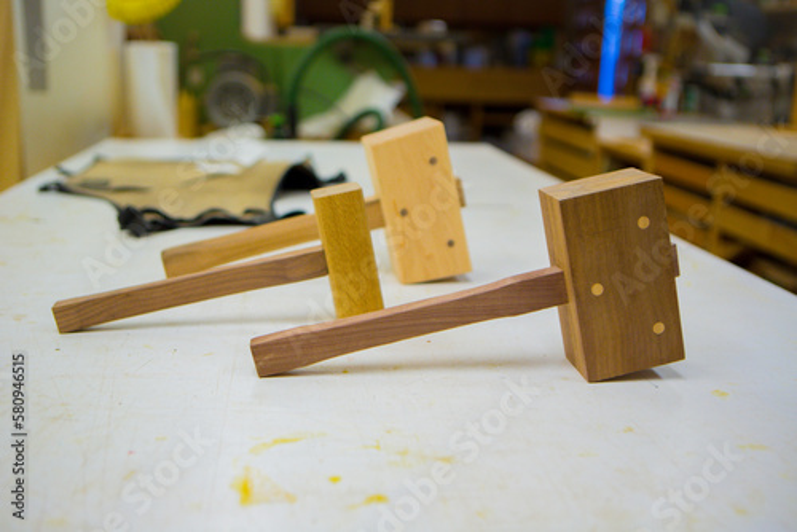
Quick question, how long is the wooden mallet at <577, 281> (millimeters)?
Approx. 355 mm.
i wonder if the wooden mallet at <577, 281> is wider than 80 mm
(Y/N)
Y.
How long is the tapered handle at <408, 322> please (millimeters)?
Approx. 261 mm.
